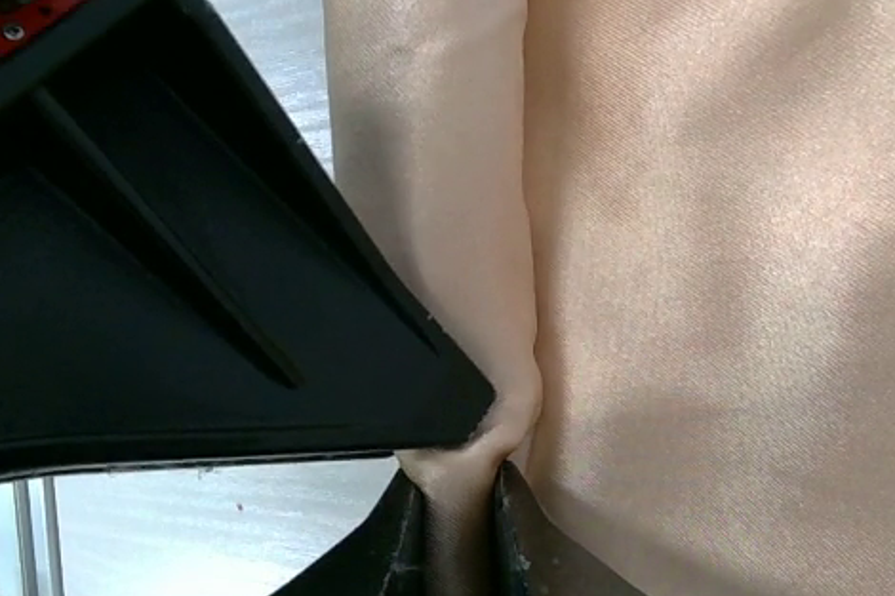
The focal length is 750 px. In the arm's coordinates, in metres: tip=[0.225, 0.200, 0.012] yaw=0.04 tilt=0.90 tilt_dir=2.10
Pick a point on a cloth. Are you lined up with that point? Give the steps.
Cloth: pixel (732, 185)
Spot straight below the gripper: (482, 480)
Offset right in the image ≈ 0.049 m
Offset up in the image ≈ 0.056 m
Image right, in the arm's axes = (cos(yaw), sin(yaw)) = (cos(0.04), sin(0.04)) = (0.999, 0.040)
Image up, in the arm's axes = (-sin(yaw), cos(yaw)) = (-0.040, 0.999)
Move = offset right × image right + offset up × image up = 0.049 × (0.999, 0.040) + 0.056 × (-0.040, 0.999) = (0.047, 0.058) m
Goal = tip + move = (0.225, 0.200) + (0.047, 0.058) = (0.272, 0.258) m
Length of the move = √(0.047² + 0.058²) = 0.075 m
Lined up (within 0.02 m)? 0.075 ≥ 0.02, so no
